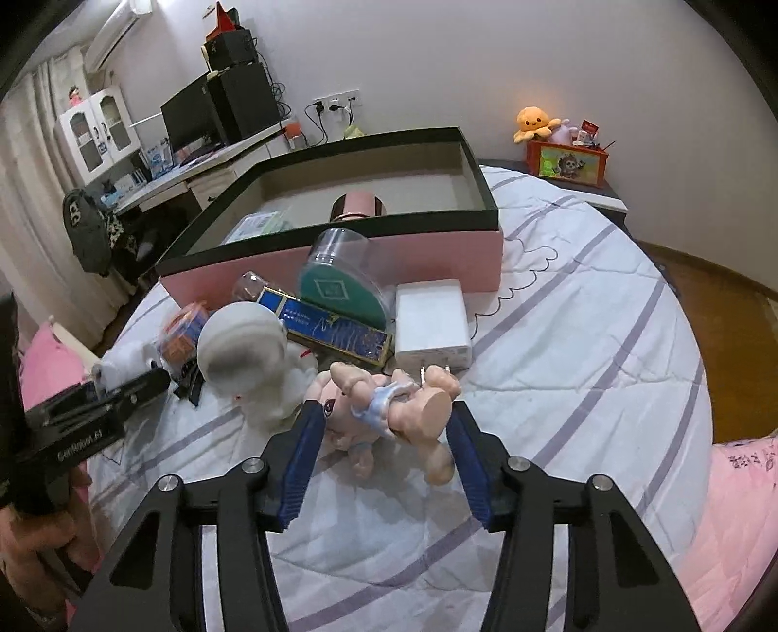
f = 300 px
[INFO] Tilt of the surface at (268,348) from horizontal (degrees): 79°
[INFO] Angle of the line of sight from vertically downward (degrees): 44°
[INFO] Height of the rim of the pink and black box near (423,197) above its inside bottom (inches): 2 in
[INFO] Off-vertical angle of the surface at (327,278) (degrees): 1°
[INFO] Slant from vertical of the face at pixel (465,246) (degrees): 1°
